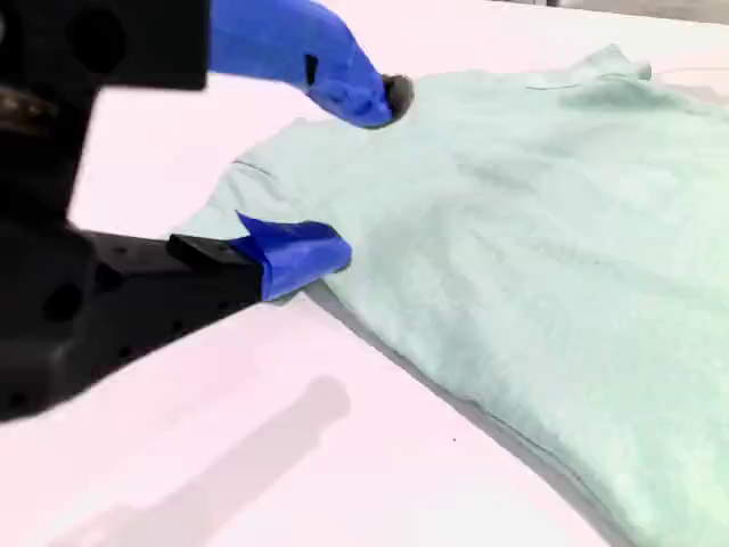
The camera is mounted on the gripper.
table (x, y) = (330, 353)
